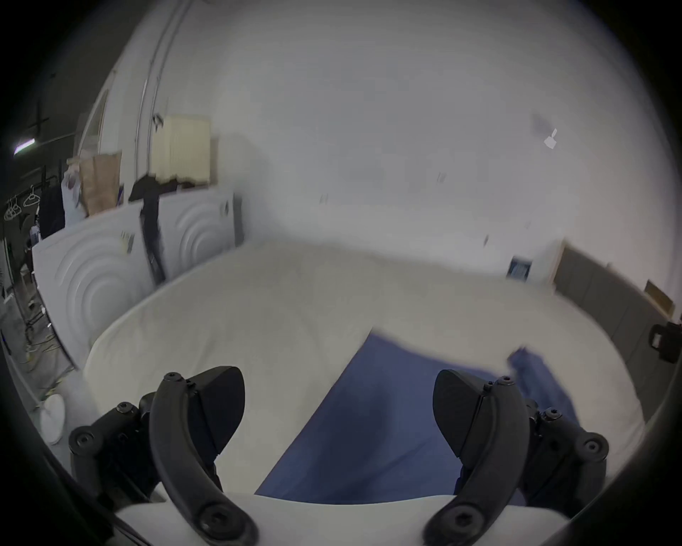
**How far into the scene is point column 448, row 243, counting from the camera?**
1045 mm

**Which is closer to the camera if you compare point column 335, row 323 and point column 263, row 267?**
Point column 335, row 323

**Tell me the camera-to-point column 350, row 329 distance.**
517 mm

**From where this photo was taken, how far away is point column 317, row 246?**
1104 mm

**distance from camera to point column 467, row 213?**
953 mm

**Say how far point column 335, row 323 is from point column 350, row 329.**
44 mm

